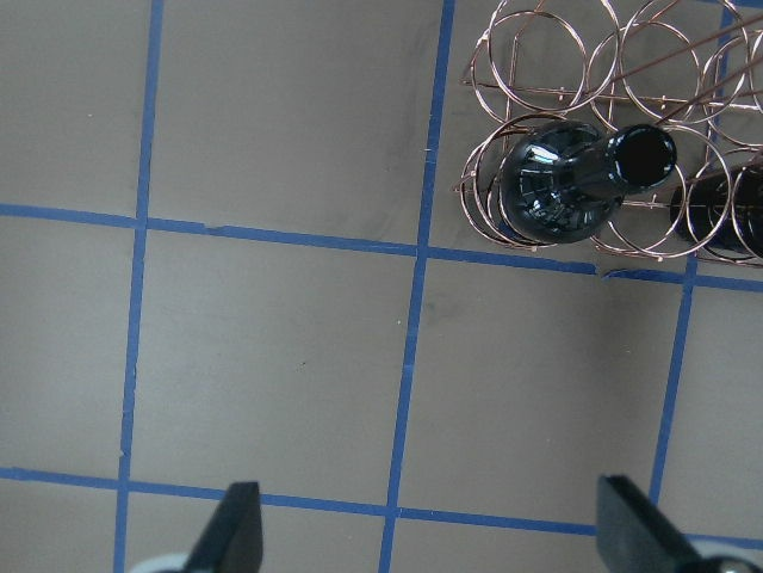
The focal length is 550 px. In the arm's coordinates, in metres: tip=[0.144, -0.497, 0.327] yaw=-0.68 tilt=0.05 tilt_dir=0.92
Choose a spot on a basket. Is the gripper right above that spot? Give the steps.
Basket: at (525, 73)
Going straight down, the gripper lands at: (399, 335)
Offset right in the image ≈ 0.108 m
Offset up in the image ≈ 0.224 m
Image right, in the arm's axes = (cos(yaw), sin(yaw)) = (cos(-0.68), sin(-0.68)) = (0.778, -0.629)
Image up, in the arm's axes = (-sin(yaw), cos(yaw)) = (0.629, 0.778)
Move = offset right * image right + offset up * image up = 0.108 * (0.778, -0.629) + 0.224 * (0.629, 0.778) = (0.225, 0.106) m
Target = tip + move = (0.144, -0.497) + (0.225, 0.106) = (0.369, -0.391) m
Length of the move = sqrt(0.225^2 + 0.106^2) = 0.249 m
Lined up (within 0.02 m)? 0.249 >= 0.02, so no
